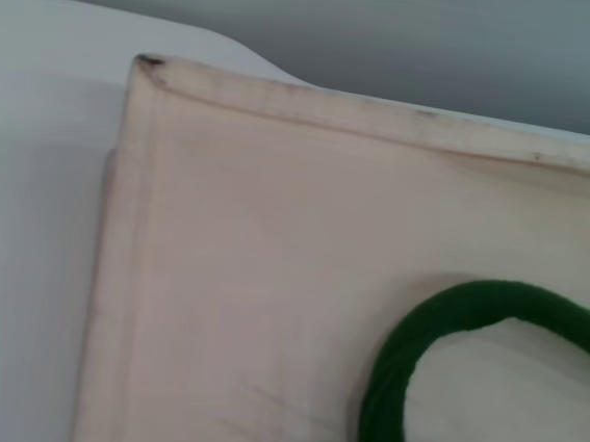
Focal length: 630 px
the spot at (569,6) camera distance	34.4cm
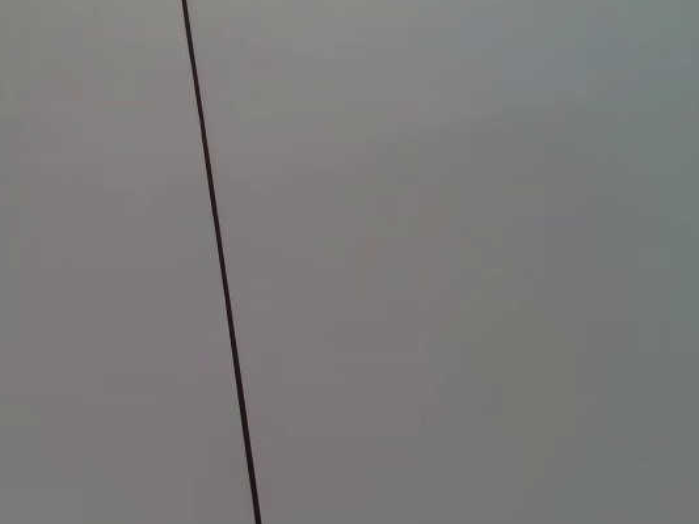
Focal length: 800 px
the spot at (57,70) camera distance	45.3cm
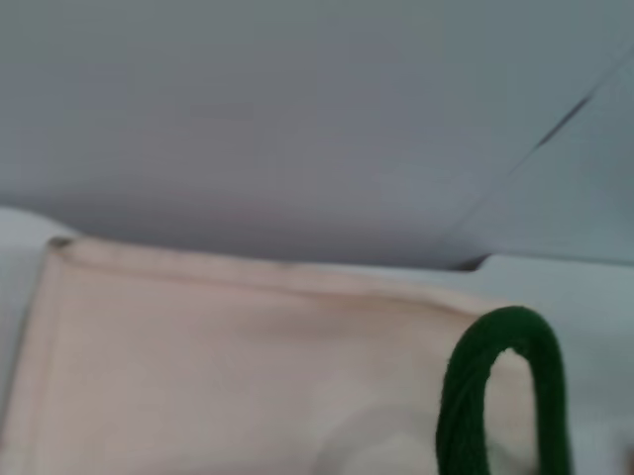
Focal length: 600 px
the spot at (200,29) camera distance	27.6cm
